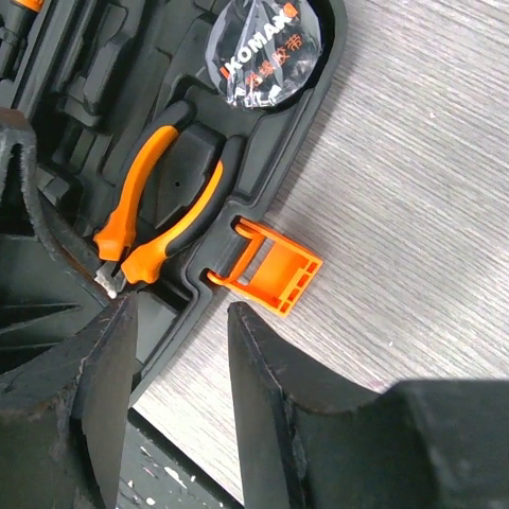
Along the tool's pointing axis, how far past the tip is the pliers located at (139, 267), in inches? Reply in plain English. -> The forward offset of the pliers located at (139, 267) from the gripper's fingertips along the tool axis is 2.6 in.
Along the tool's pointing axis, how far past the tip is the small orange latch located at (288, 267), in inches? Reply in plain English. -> The forward offset of the small orange latch located at (288, 267) from the gripper's fingertips along the tool axis is 2.5 in.
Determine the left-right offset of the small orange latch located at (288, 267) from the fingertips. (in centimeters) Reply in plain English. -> The sideways correction needed to align the end effector with the small orange latch located at (288, 267) is 5.4 cm right.
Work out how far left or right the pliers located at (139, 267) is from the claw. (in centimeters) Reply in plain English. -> The lateral shift required before the jaws line up with the pliers located at (139, 267) is 2.4 cm left.
